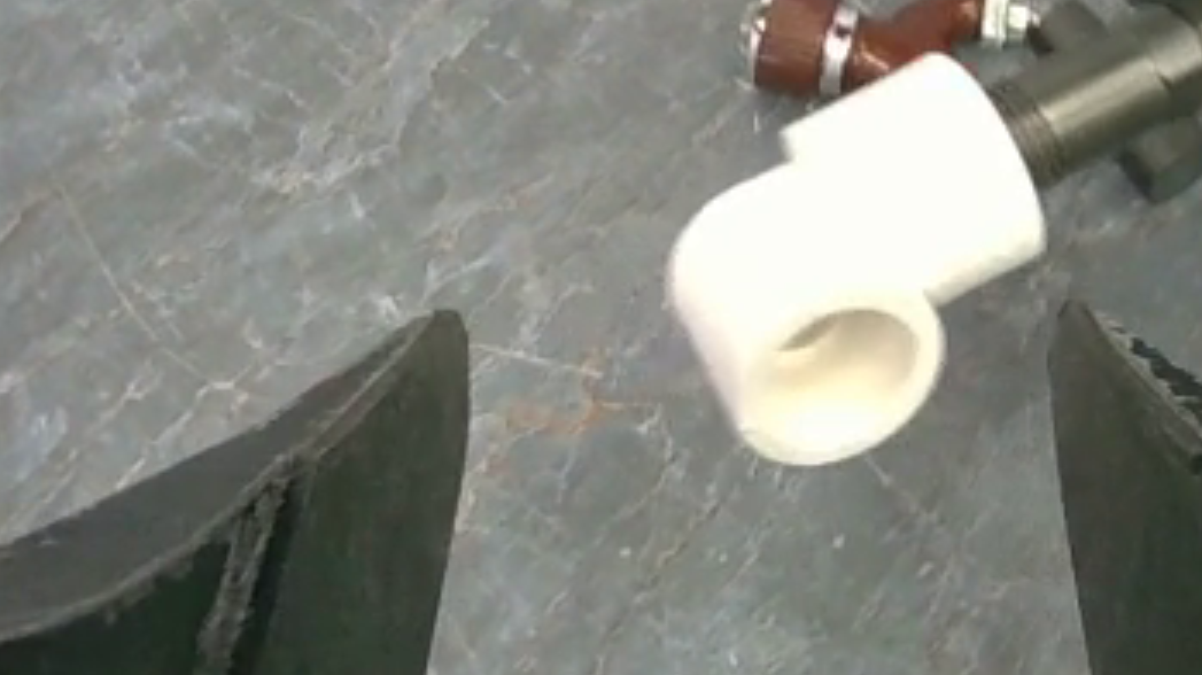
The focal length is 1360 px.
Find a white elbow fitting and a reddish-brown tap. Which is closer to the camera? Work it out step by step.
White elbow fitting: at (814, 273), depth ≈ 19.2 cm
Reddish-brown tap: at (807, 43), depth ≈ 44.1 cm
Compare the depths: 19.2 < 44.1
Answer: white elbow fitting
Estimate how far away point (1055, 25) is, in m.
0.448
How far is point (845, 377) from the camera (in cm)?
20.4
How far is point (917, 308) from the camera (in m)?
0.196
